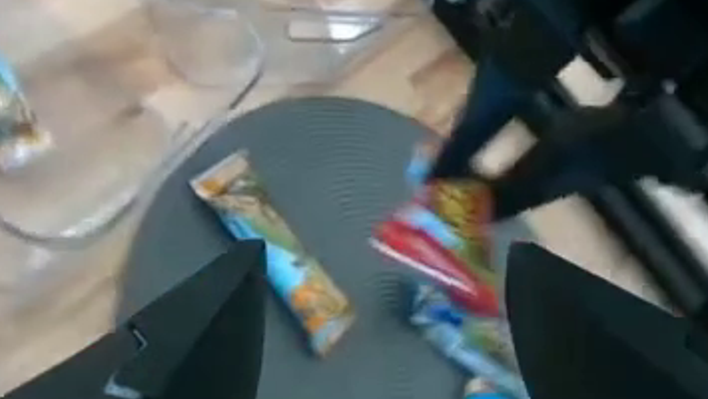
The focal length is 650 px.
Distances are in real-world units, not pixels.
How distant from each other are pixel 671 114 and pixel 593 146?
0.02 metres

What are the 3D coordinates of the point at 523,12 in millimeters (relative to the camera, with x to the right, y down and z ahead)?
(46, -51, 176)

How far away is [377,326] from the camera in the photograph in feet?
1.44

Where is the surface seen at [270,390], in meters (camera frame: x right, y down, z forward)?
(-0.049, 0.109, 0.379)

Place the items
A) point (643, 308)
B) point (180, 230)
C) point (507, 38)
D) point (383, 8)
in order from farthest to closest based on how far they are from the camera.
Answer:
point (383, 8) → point (180, 230) → point (507, 38) → point (643, 308)

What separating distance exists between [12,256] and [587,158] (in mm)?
285

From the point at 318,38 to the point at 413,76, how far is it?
0.10 m

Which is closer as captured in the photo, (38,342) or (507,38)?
(507,38)

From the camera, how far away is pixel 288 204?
437 millimetres

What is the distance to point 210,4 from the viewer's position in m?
0.47

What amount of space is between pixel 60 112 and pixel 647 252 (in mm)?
536

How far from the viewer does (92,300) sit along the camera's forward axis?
34.3 centimetres

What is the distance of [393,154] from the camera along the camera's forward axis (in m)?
0.51

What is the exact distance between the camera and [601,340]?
77mm

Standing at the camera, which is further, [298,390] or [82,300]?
[298,390]

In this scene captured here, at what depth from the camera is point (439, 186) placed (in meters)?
0.20

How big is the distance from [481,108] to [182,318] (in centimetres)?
13.6

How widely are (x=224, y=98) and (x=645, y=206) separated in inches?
17.35

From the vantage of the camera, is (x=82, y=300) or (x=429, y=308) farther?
(x=429, y=308)

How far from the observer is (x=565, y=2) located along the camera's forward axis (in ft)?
0.58

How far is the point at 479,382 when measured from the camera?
456mm

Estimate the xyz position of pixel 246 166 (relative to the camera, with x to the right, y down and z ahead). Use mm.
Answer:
(-70, -22, 416)

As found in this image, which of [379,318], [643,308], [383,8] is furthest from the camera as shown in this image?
[383,8]
